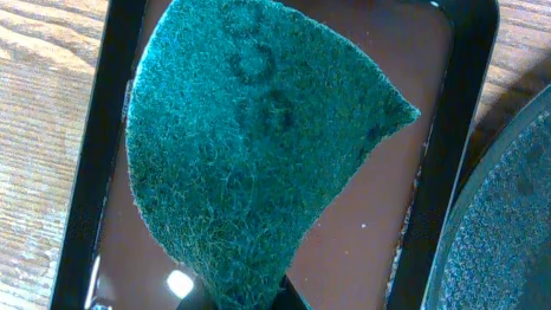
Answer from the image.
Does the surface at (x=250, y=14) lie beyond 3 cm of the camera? yes
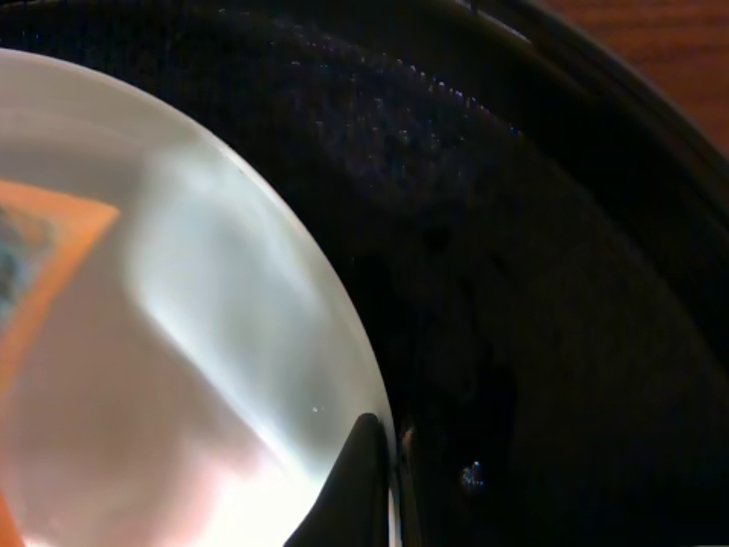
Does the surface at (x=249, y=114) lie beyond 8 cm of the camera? yes
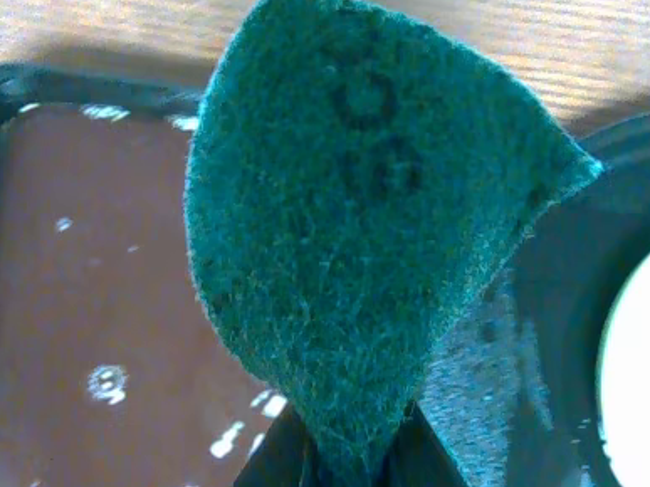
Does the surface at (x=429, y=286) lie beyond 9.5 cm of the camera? no
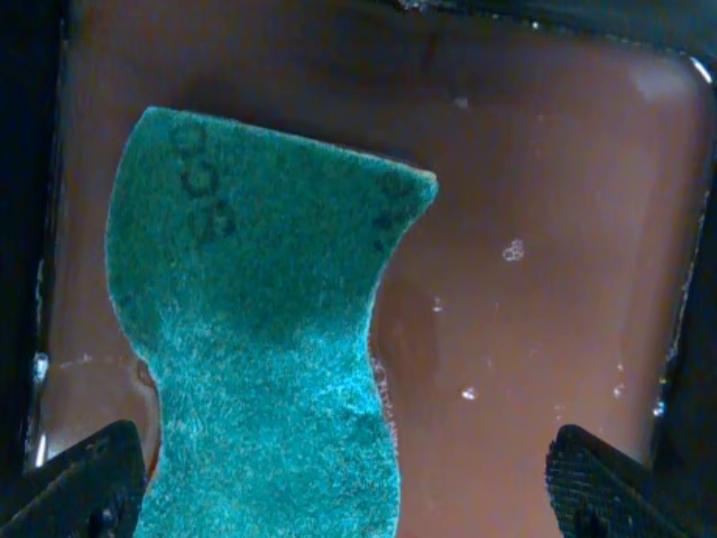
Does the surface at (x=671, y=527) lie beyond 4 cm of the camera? yes
